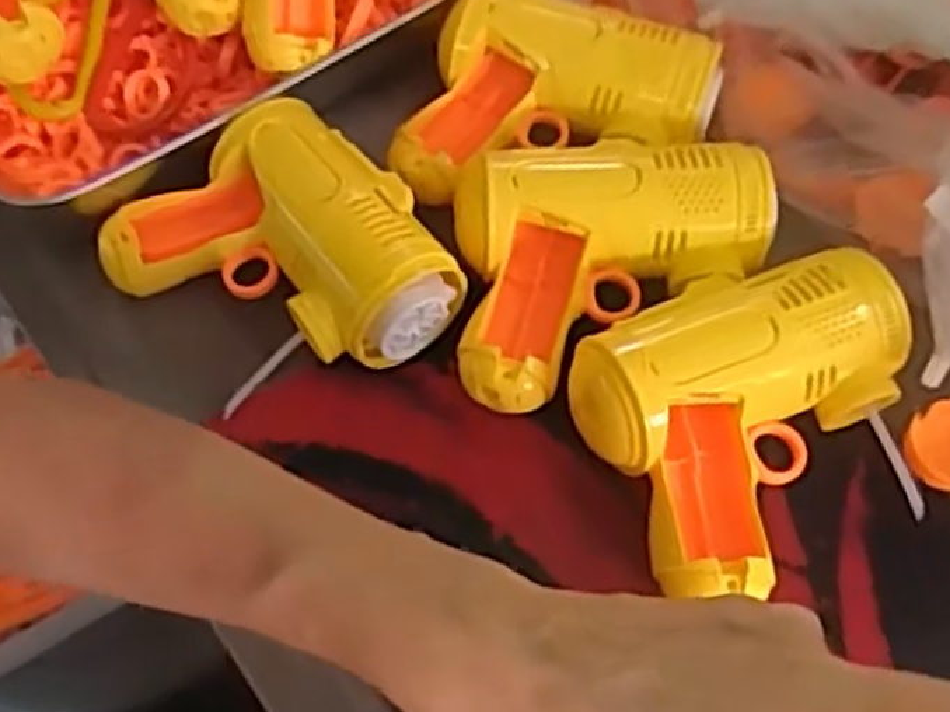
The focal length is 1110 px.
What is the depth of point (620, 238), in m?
0.45
